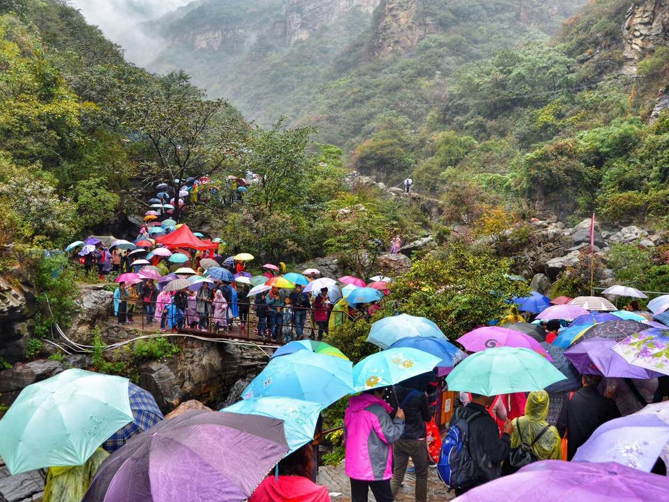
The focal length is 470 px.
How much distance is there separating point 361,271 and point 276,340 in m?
5.38

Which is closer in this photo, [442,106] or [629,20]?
[629,20]

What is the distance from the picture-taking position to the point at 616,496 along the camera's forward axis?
1.74 meters

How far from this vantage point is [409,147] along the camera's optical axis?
36870 mm

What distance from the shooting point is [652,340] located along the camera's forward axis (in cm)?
435

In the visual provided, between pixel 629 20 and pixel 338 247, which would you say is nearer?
pixel 338 247

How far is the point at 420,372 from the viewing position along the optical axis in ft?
14.3

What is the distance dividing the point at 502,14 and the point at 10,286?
6880 centimetres

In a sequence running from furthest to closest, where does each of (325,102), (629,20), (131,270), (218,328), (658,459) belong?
(325,102)
(629,20)
(131,270)
(218,328)
(658,459)

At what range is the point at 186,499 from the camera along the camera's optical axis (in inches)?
104

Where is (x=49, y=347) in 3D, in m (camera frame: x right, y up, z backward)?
(-6.99, -2.37, -11.42)

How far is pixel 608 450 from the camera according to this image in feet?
8.85

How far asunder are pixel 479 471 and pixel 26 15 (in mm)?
32956

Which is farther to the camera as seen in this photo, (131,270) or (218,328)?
(131,270)

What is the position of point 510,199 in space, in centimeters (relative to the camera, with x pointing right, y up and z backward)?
(786, 229, -2120)

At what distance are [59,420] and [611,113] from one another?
2739cm

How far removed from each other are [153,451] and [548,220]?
1929 cm

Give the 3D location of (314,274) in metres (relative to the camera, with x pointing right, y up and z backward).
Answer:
(-0.62, -0.72, -14.55)

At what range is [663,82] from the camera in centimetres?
2192

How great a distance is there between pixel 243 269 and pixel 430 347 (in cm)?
1090

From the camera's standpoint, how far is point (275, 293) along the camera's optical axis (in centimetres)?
1225

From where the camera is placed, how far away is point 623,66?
92.8 ft

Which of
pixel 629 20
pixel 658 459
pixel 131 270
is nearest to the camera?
pixel 658 459
